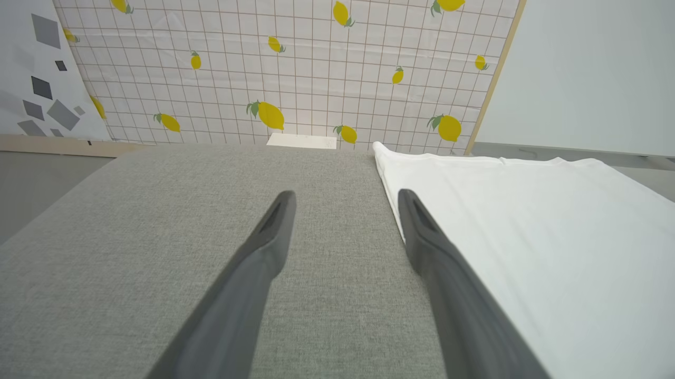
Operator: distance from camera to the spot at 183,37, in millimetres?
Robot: approx. 710 millimetres
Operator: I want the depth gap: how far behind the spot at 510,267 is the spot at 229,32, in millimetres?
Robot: approx. 500 millimetres
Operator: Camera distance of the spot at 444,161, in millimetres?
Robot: approx. 353 millimetres
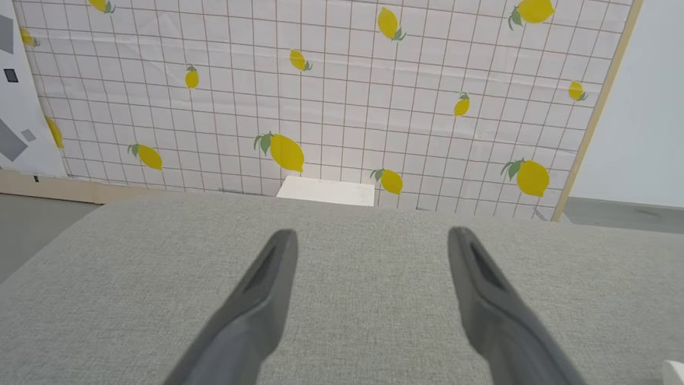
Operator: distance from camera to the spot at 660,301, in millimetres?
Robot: approx. 294 millimetres
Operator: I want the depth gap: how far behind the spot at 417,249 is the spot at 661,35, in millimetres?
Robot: approx. 543 millimetres
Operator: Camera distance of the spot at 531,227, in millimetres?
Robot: approx. 399 millimetres
